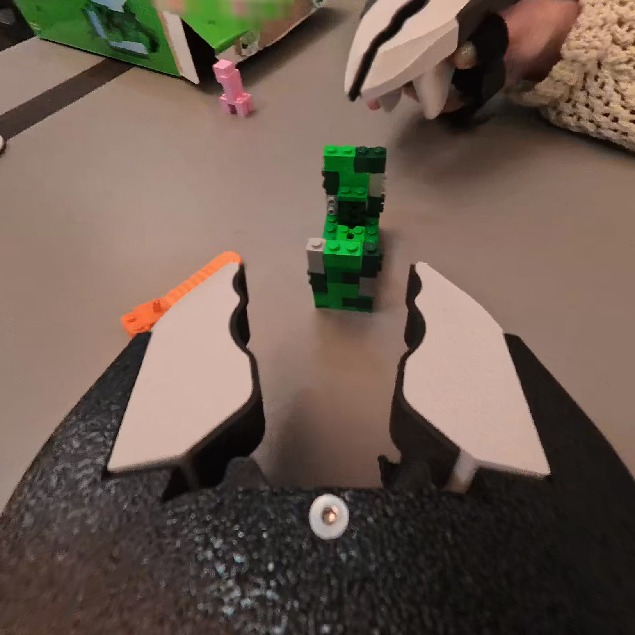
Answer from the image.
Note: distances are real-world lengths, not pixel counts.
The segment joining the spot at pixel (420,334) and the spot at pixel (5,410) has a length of 0.203 meters.
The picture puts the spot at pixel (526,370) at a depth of 0.079 meters.
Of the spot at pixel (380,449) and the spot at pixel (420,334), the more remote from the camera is the spot at pixel (380,449).
